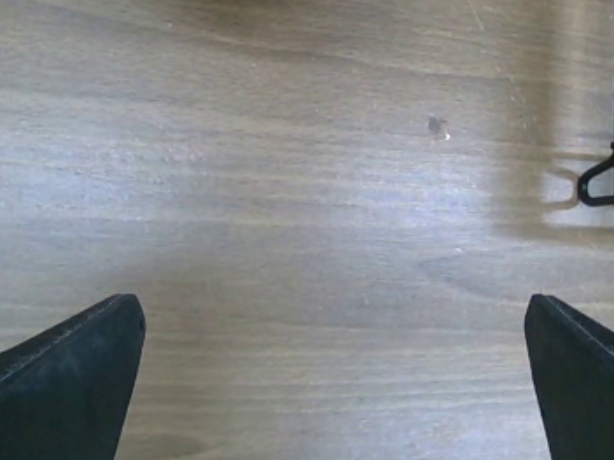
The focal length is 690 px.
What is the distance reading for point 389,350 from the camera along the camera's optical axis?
26.8 centimetres

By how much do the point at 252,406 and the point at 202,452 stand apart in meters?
0.02

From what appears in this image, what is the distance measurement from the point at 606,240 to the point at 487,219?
0.195 ft

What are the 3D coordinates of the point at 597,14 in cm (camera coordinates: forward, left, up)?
(29.5, -13.0, 9.6)

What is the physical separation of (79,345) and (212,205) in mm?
135

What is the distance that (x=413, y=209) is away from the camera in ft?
0.89

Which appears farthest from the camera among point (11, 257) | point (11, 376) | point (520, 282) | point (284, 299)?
point (520, 282)

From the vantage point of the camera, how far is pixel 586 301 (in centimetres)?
28.9

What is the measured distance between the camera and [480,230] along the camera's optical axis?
0.28 meters

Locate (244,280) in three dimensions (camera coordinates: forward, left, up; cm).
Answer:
(25.6, 2.3, -1.9)

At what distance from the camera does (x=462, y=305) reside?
27.6 cm

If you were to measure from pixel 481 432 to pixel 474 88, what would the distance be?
14.2cm

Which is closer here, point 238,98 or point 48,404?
point 48,404

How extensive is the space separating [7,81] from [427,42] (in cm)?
15.7

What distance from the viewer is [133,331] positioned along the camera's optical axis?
0.15 meters

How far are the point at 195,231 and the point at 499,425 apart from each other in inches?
5.77

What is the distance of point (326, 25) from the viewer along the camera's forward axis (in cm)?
26.6

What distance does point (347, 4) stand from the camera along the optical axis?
26.8 centimetres

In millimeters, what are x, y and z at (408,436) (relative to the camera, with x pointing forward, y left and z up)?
(269, -40, -82)

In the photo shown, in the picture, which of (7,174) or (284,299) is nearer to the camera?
(7,174)

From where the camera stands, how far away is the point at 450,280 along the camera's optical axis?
0.28m

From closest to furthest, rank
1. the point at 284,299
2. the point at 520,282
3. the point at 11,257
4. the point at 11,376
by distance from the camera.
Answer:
1. the point at 11,376
2. the point at 11,257
3. the point at 284,299
4. the point at 520,282

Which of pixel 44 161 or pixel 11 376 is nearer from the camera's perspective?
pixel 11 376
